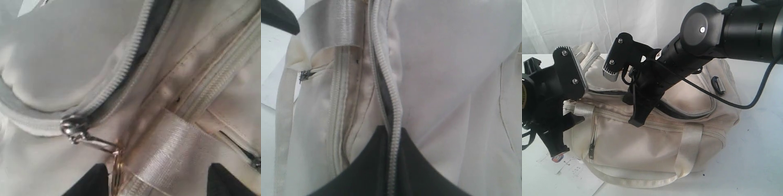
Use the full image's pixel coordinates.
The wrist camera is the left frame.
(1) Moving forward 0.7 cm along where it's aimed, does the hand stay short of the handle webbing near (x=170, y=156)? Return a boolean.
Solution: true
